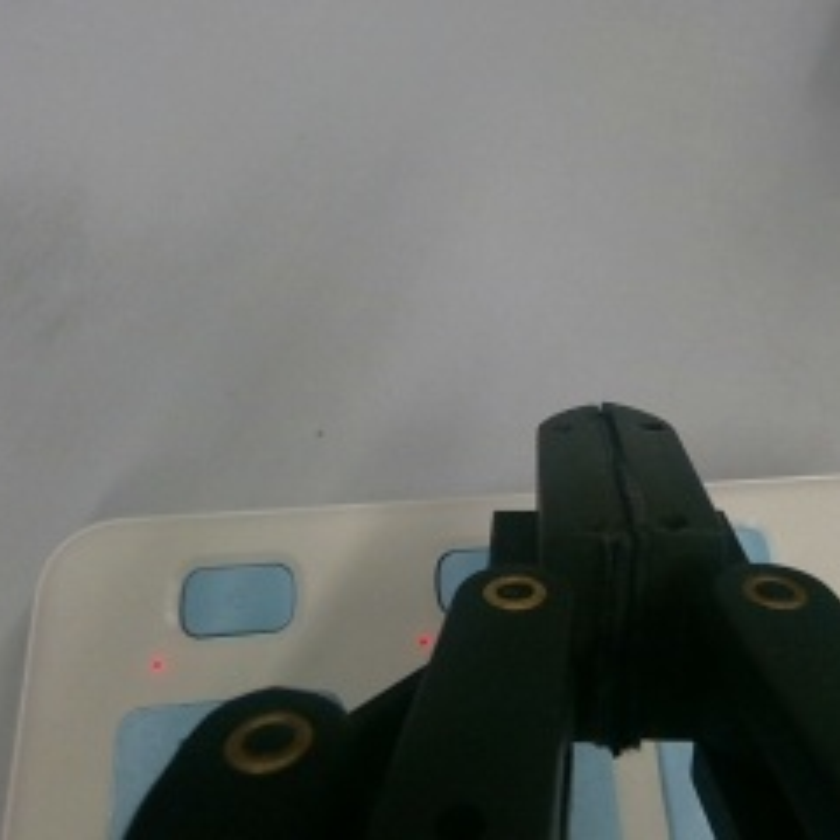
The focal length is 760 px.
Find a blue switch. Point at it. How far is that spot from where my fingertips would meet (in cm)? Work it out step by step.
Where the fingertips would meet: at (593, 470), depth ~ 11.4 cm
Blue switch: at (236, 596), depth ~ 12.8 cm
Forward = object depth - fingertip depth = 12.8 - 11.4 = 1.4 cm
Right of the fingertips ~ -5.9 cm
Down from the fingertips ~ 2.2 cm
Straight-line distance = sqrt(forward**2 + right**2 + down**2) = sqrt(1.4**2 + (-5.9)**2 + 2.2**2) = 6.5 cm
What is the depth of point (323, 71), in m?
0.210
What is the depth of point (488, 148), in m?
0.207
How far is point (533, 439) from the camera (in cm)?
17.6
